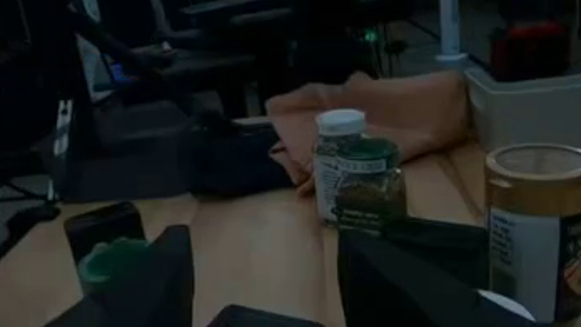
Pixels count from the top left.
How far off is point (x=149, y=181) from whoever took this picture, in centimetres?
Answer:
64.7cm
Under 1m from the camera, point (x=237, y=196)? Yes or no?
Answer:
Yes
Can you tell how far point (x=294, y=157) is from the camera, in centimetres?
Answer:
62.9cm
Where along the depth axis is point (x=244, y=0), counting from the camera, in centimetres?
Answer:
126.3cm
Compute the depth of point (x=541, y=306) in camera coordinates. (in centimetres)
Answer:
34.5cm
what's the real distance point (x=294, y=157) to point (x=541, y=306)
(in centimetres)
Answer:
33.3cm
